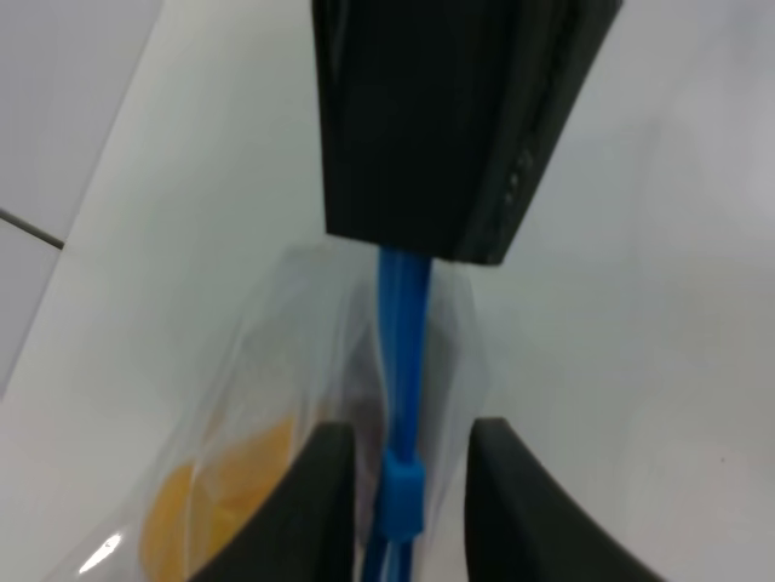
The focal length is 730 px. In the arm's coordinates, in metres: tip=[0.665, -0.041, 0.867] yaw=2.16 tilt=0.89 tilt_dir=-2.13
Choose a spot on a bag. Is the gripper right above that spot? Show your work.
Bag: at (299, 366)
Where the gripper would land: (610, 532)
Error right in the picture ≈ -0.142 m
Error up in the picture ≈ 0.083 m
Picture right, in the arm's axes = (cos(yaw), sin(yaw)) = (cos(2.16), sin(2.16)) = (-0.556, 0.831)
Picture up, in the arm's axes = (-sin(yaw), cos(yaw)) = (-0.831, -0.556)
Move = error right * picture right + error up * picture up = -0.142 * (-0.556, 0.831) + 0.083 * (-0.831, -0.556) = (0.010, -0.164) m
Target = tip + move = (0.665, -0.041) + (0.010, -0.164) = (0.675, -0.205) m
Length of the move = sqrt(0.010^2 + (-0.164)^2) = 0.164 m
Lined up (within 0.02 m)? 0.164 >= 0.02, so no
